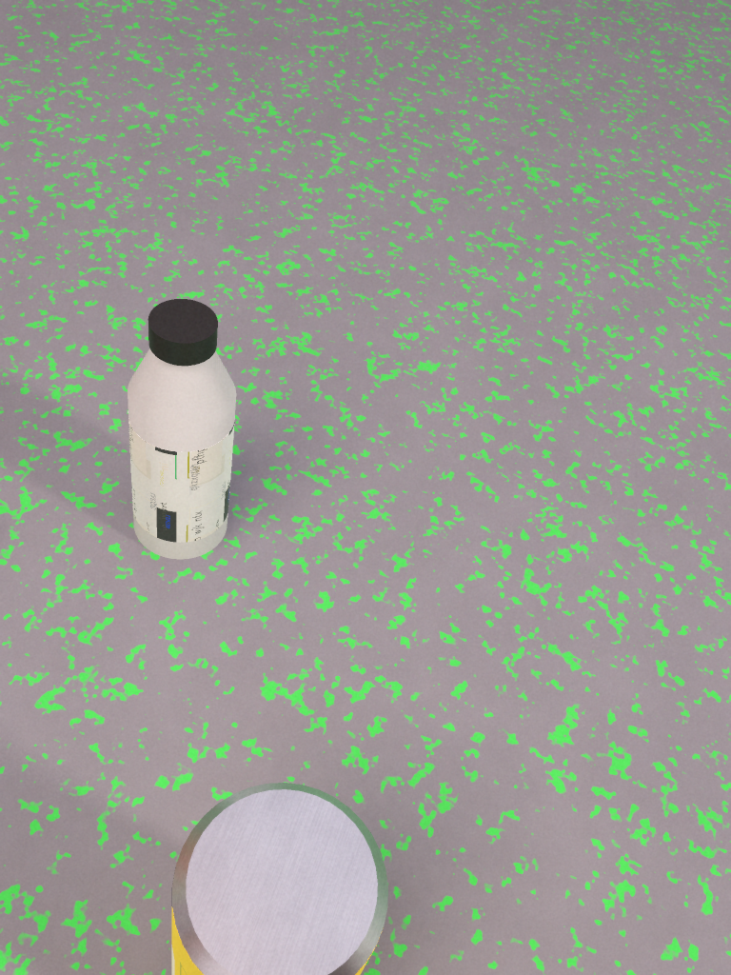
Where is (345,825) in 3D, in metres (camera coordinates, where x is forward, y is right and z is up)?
(0.302, -0.006, -0.107)

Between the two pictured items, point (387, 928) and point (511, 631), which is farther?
point (511, 631)

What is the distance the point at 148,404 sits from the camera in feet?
1.409

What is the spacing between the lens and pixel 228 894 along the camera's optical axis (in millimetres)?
282

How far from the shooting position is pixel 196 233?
695 mm

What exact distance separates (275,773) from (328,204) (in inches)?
18.52

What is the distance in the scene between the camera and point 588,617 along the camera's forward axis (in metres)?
0.522

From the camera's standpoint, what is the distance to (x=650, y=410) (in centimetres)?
64.4

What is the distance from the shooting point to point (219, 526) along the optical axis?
19.83 inches

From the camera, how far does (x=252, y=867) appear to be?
28.9 centimetres

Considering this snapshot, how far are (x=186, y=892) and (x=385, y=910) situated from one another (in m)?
0.060

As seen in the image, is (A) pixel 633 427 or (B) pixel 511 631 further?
(A) pixel 633 427

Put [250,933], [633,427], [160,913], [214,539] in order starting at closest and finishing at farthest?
[250,933], [160,913], [214,539], [633,427]

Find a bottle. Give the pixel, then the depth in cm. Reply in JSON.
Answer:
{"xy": [181, 433], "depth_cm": 43.3}

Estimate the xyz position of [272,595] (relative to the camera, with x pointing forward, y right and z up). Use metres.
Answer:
(0.500, -0.049, -0.057)

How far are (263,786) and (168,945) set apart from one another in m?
0.124

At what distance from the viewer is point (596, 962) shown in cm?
40.4

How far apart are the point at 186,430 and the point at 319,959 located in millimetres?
236
